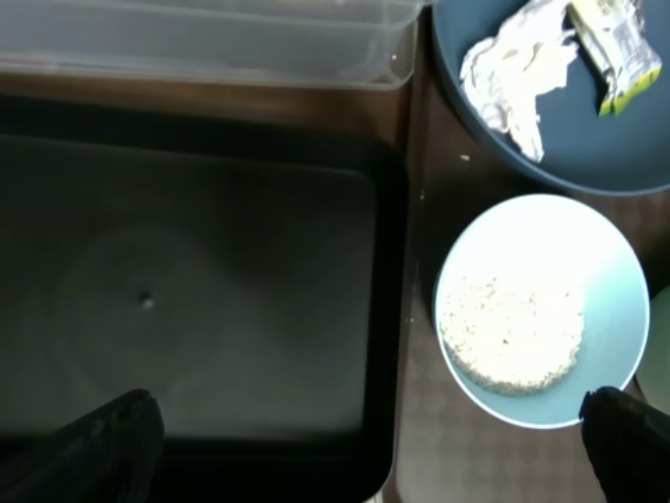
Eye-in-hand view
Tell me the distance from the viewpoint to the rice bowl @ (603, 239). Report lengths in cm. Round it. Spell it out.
twenty-four centimetres
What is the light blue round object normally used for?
Holding food
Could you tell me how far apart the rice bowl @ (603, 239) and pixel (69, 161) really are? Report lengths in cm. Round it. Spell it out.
thirty centimetres
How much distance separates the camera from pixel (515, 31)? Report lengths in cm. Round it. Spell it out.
twenty-five centimetres
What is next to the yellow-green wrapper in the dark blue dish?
A crumpled white piece of material
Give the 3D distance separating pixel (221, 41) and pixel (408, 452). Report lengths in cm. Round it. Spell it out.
twenty-five centimetres
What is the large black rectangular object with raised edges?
A black tray or pan
